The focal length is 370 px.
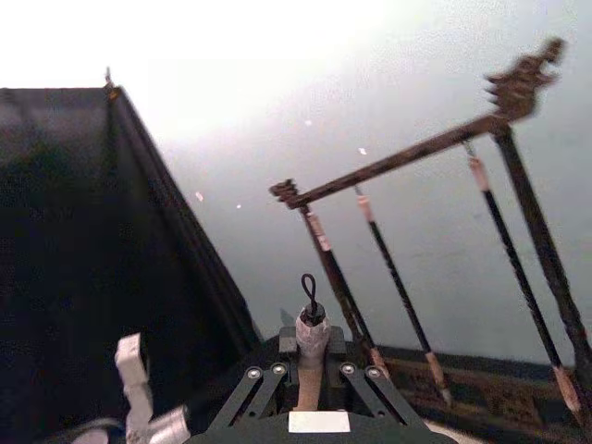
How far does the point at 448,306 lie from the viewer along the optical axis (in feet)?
1.866

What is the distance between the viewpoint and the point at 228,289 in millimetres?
1126

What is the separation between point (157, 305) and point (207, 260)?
0.630 feet

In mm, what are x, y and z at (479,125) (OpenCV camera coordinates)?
(138, -72, 269)

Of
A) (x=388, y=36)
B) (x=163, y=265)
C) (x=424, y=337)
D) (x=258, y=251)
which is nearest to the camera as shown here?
(x=424, y=337)

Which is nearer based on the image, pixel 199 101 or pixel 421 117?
pixel 421 117

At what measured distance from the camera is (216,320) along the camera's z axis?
1.117 meters

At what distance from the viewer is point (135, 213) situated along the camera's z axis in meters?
1.056

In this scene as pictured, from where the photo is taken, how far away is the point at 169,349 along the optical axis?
1.018 m

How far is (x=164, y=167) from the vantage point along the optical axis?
44.20 inches

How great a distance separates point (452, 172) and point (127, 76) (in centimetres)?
98.7

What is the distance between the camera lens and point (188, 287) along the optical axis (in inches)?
43.06

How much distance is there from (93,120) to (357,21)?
87.9cm

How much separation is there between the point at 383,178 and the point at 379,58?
0.169 metres

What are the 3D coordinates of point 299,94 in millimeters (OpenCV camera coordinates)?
(9, -214, 609)

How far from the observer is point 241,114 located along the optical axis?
74.5 centimetres

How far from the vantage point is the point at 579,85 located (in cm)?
34.4

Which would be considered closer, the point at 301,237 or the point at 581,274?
the point at 581,274

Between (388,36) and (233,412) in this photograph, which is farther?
(388,36)

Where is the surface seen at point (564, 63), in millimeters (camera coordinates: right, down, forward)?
(259, -152, 345)

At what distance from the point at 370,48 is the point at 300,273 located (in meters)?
0.509

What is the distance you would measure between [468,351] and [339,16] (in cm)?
53.8

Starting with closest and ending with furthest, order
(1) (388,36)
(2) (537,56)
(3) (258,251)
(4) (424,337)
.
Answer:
(2) (537,56) → (4) (424,337) → (1) (388,36) → (3) (258,251)
